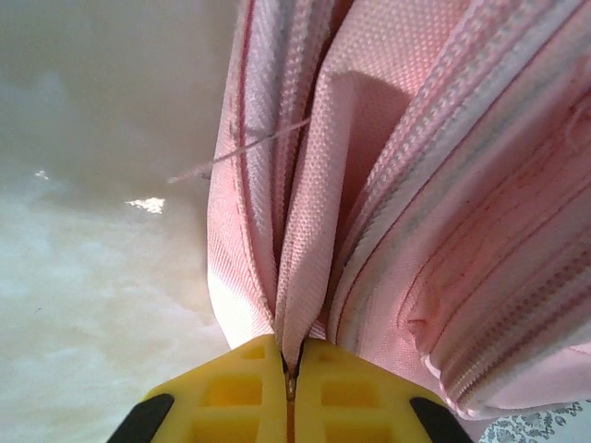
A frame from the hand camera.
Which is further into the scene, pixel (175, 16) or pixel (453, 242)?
pixel (453, 242)
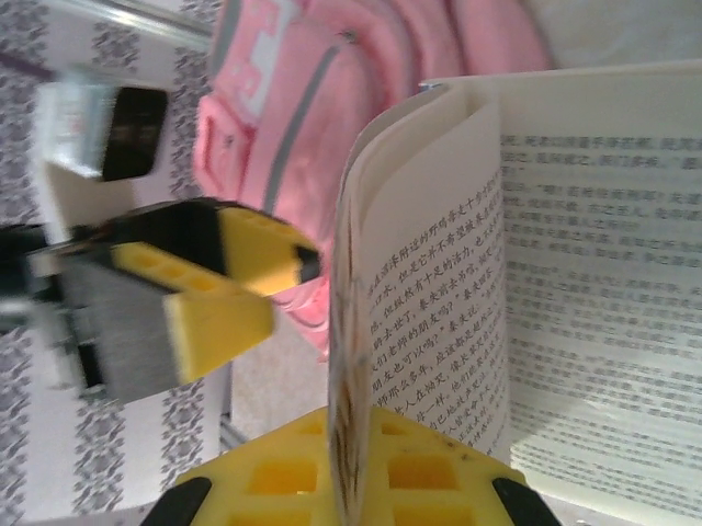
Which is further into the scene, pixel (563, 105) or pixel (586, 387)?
pixel (586, 387)
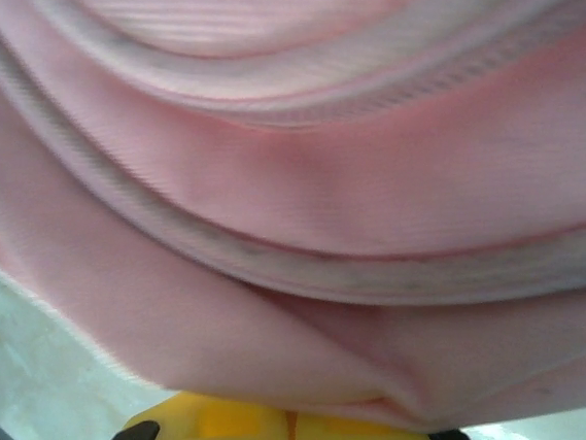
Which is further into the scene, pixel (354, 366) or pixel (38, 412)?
pixel (38, 412)
